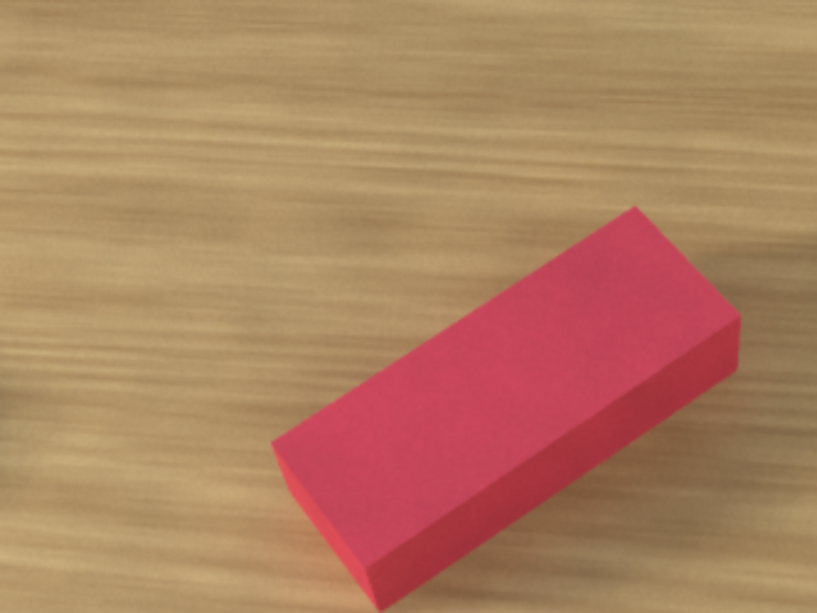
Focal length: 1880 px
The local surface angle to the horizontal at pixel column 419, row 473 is 0 degrees.
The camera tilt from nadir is 33 degrees.
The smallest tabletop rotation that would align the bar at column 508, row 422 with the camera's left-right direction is 34 degrees.
